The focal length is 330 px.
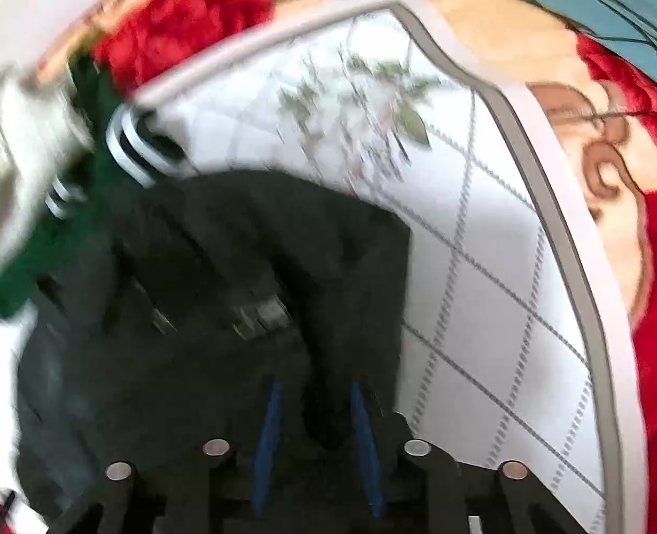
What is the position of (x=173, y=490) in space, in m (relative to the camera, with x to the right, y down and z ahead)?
(-0.031, 0.043, 0.048)

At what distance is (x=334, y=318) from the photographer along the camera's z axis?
17.2 centimetres

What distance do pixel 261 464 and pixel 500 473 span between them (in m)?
0.055

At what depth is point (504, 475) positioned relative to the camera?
0.053m

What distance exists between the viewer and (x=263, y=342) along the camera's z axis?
175 millimetres

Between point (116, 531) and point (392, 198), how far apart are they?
0.239m

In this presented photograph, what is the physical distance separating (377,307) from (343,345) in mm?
29

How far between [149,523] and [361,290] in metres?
0.149

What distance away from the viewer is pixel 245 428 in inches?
2.91

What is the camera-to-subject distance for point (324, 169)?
0.856ft

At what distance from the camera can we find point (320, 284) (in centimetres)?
18.4

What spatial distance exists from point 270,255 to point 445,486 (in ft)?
0.555

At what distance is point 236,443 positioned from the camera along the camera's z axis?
6.8 cm

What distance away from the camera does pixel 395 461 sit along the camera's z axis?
65 mm

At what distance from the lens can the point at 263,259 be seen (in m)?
0.200

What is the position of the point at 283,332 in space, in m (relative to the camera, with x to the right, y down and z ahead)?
(-0.025, 0.036, 0.176)

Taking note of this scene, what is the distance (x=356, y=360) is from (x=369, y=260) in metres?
0.057

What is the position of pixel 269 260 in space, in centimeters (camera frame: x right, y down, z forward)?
(-3.7, -0.4, 20.0)
